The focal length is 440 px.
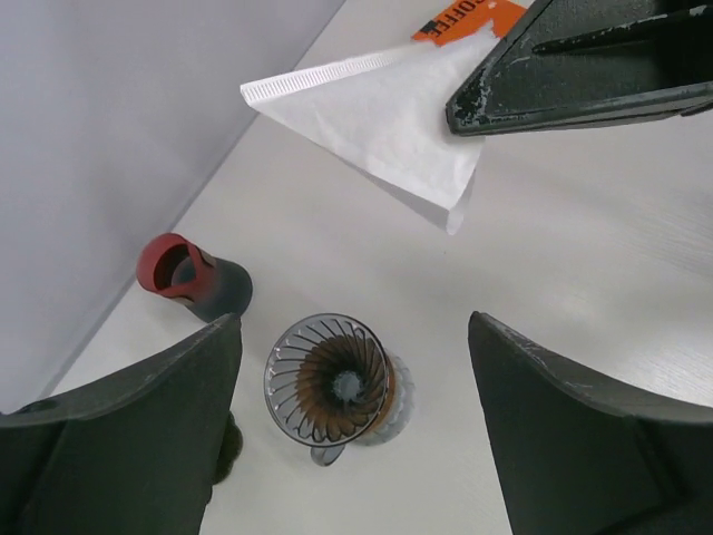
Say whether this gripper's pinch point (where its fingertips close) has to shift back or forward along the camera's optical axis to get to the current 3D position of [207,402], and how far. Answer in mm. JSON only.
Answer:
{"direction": "back", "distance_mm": 34}

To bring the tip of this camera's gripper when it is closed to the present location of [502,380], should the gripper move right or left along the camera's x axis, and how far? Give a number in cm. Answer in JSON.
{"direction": "right", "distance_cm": 3.9}

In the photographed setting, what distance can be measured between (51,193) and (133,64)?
0.187 meters

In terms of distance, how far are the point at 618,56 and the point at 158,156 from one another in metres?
0.612

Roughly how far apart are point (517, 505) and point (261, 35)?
2.349 feet

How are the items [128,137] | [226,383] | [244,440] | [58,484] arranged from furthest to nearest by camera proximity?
[128,137] → [244,440] → [226,383] → [58,484]

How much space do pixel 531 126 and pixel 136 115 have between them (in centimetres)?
56.7

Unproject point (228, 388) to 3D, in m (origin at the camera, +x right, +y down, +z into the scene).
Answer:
(-0.041, 0.037, 0.135)

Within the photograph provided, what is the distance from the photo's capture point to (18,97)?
456 mm

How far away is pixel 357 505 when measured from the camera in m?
0.470

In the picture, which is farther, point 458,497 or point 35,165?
point 35,165

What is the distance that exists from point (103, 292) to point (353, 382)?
445 mm

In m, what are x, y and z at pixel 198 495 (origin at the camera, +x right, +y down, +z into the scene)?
(-0.041, 0.057, 0.110)

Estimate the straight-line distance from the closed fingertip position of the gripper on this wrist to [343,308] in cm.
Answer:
40.3

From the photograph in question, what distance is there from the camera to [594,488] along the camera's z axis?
7.0 centimetres

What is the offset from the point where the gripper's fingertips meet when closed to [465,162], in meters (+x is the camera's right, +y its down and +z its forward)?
(0.038, -0.055, 0.001)

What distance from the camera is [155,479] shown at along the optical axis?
0.087 meters

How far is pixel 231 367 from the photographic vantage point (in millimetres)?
137

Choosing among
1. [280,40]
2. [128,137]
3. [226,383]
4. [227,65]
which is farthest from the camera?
[280,40]

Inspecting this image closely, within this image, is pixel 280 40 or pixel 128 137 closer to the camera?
pixel 128 137

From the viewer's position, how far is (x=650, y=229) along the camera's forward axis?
48.5 cm

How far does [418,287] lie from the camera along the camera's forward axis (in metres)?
0.534

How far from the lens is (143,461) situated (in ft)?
0.271

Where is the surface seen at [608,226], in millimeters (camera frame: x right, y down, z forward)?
(286, -51, 498)

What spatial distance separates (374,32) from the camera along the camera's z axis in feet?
2.284

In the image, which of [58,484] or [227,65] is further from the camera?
[227,65]

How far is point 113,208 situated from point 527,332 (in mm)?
563
